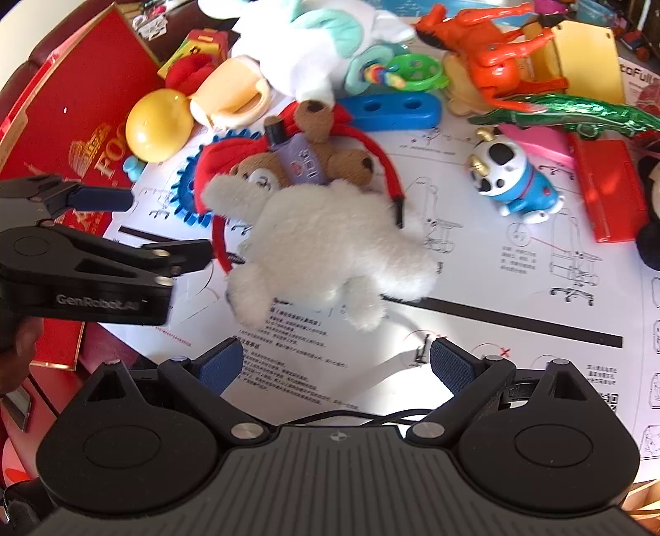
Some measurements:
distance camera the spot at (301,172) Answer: 239 millimetres
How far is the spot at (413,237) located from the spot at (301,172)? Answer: 103 millimetres
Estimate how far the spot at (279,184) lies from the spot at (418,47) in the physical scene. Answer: 282 millimetres
